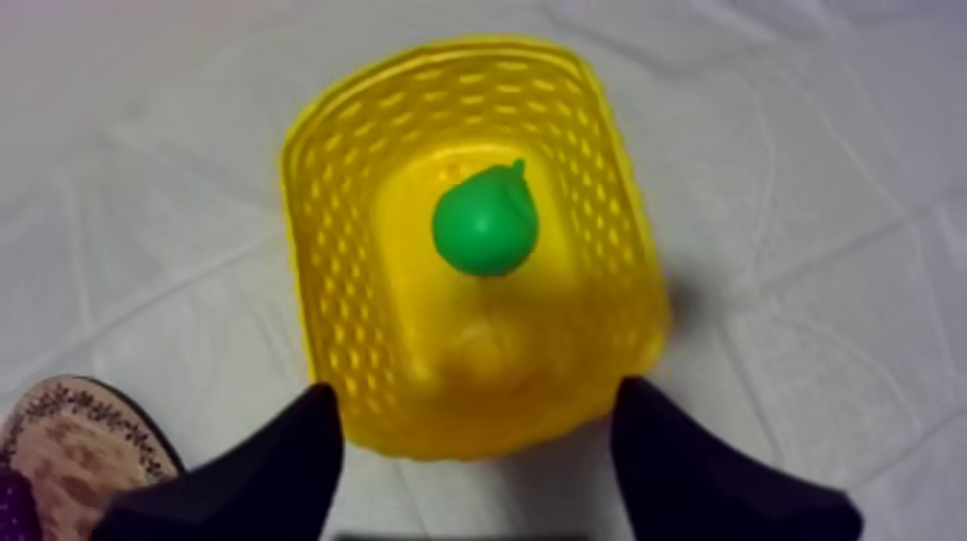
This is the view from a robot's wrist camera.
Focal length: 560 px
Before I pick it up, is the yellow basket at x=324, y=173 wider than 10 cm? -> Yep
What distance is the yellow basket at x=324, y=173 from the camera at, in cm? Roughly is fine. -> 31
